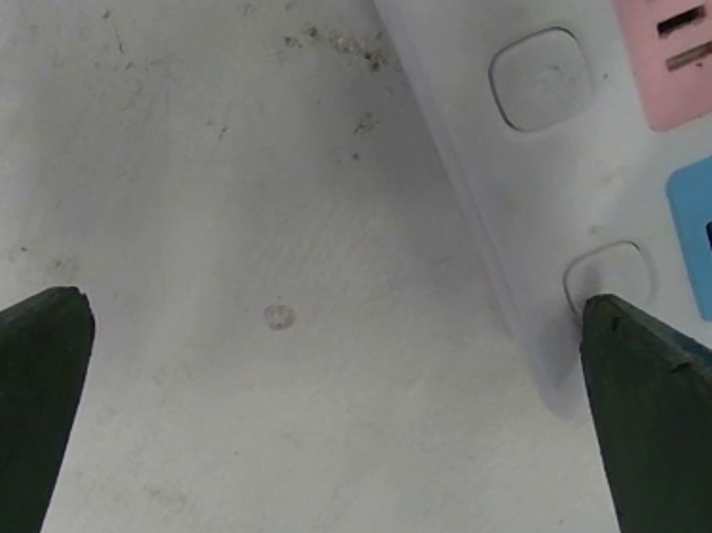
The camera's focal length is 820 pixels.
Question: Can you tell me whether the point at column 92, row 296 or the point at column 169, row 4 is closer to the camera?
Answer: The point at column 169, row 4, by the look of it.

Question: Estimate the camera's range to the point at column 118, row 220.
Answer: 16.7 centimeters.

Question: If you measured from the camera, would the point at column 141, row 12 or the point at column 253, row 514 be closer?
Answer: It's the point at column 141, row 12.

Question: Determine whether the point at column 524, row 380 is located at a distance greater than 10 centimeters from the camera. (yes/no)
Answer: yes

